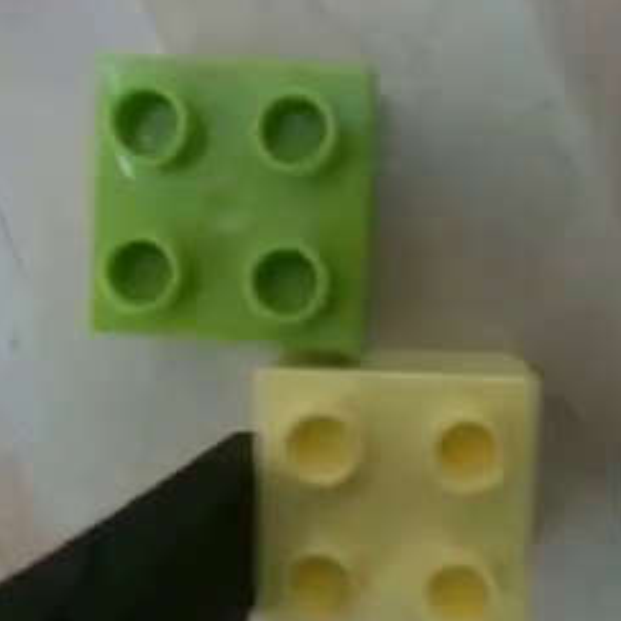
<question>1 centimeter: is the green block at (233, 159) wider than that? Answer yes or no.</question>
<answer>Yes</answer>
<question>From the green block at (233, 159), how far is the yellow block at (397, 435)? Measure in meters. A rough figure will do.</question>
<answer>0.04</answer>
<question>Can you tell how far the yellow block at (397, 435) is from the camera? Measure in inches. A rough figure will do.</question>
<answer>4</answer>
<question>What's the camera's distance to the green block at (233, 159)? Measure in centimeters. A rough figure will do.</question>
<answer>9</answer>
